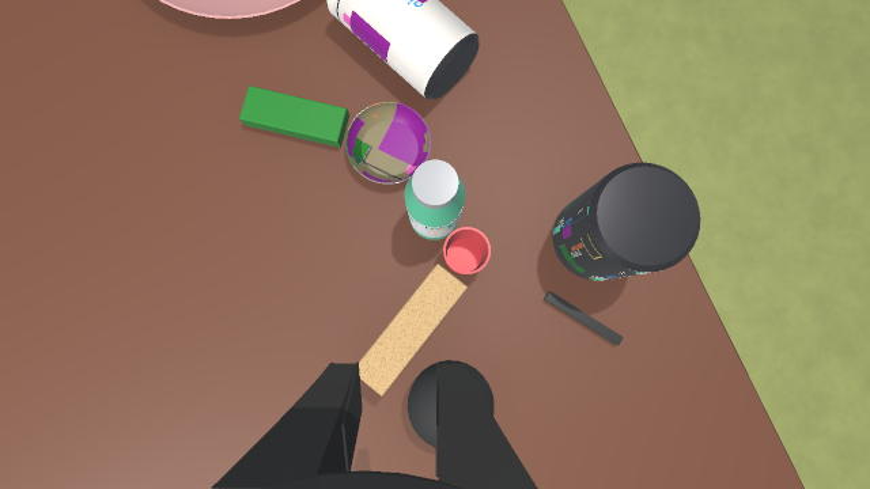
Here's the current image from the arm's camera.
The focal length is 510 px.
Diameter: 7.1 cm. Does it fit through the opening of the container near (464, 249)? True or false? false
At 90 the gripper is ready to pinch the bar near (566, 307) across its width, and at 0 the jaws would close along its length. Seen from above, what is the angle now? about 32 degrees
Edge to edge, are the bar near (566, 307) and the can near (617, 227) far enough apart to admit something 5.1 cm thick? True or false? false
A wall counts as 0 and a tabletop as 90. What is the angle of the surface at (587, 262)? about 0 degrees
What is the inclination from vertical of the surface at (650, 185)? about 90 degrees
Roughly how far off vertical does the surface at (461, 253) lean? about 90 degrees
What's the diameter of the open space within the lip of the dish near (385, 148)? about 7.1 cm
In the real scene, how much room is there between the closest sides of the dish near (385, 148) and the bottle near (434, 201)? about 1.4 cm
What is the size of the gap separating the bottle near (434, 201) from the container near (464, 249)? about 0.3 cm
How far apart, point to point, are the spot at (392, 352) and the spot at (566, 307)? about 15.4 cm
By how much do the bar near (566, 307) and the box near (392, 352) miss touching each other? about 6.9 cm
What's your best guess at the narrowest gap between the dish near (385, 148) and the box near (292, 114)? about 0.6 cm
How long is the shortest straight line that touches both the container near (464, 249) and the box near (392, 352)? about 0.5 cm
